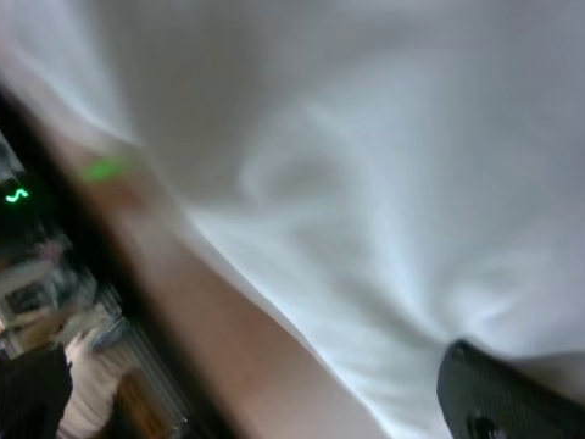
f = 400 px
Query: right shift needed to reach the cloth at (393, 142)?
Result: yes
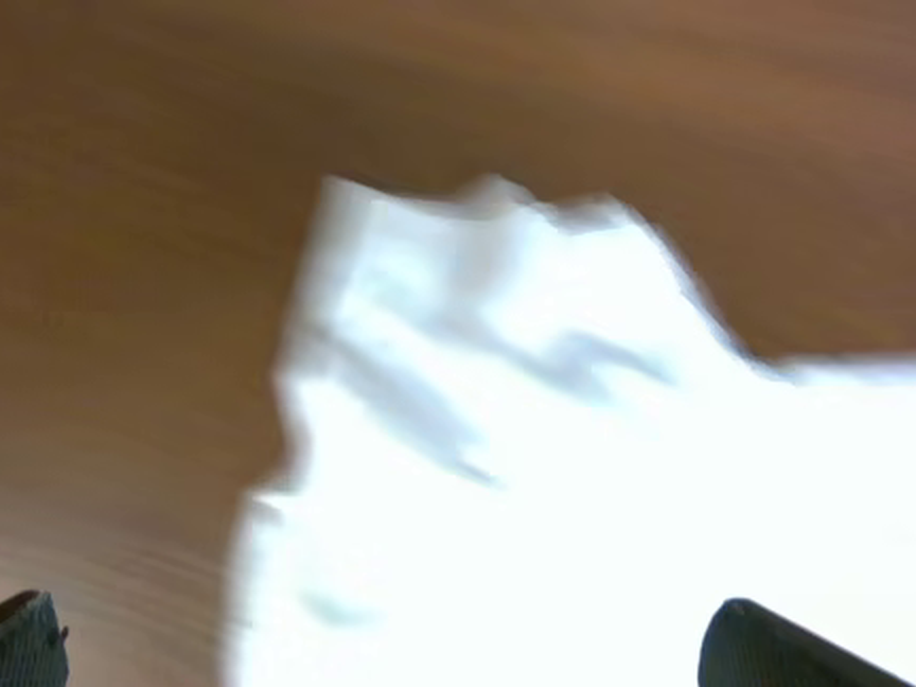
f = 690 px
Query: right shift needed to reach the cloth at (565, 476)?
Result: yes
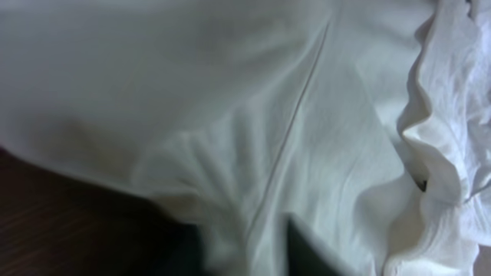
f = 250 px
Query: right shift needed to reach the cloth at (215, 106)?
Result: no
